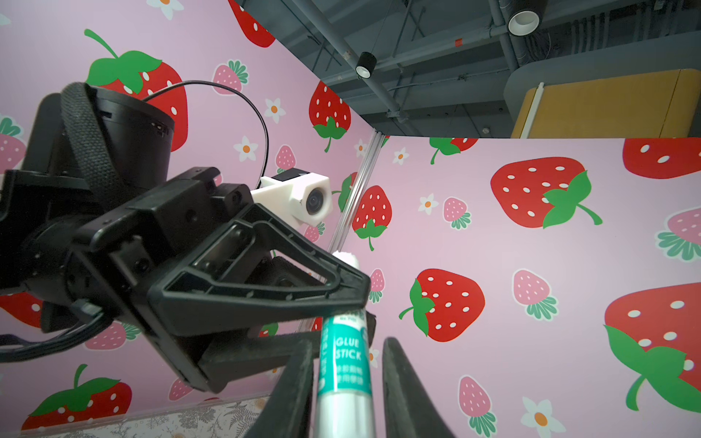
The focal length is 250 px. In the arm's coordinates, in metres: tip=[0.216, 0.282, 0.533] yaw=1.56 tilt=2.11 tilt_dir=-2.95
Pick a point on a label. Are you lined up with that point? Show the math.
Label: at (347, 348)
Where the gripper would land if it went straight down: (347, 354)
Offset right in the picture ≈ -0.003 m
Offset up in the picture ≈ -0.013 m (measured parallel to the ground, though from here the point appears above the landing spot)
Picture right, in the arm's axes = (cos(yaw), sin(yaw)) = (cos(1.56), sin(1.56)) = (0.011, 1.000)
Picture up, in the arm's axes = (-sin(yaw), cos(yaw)) = (-1.000, 0.011)
Move = offset right × picture right + offset up × picture up = -0.003 × (0.011, 1.000) + (-0.013) × (-1.000, 0.011) = (0.013, -0.003) m
New position = tip + move = (0.216, 0.282) + (0.013, -0.003) = (0.229, 0.279) m
Distance to move = √(0.013² + (-0.003)²) = 0.013 m
Lined up (within 0.02 m)? 0.013 < 0.02, so yes
